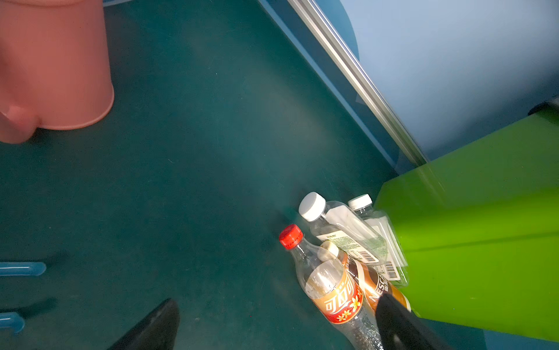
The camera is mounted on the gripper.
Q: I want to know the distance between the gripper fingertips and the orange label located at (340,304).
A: Approx. 0.177 meters.
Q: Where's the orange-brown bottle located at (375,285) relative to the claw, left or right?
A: Right.
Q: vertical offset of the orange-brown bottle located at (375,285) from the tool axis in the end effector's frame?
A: 0.155 meters down.
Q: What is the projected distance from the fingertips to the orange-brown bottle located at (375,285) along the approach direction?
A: Approx. 0.132 meters.
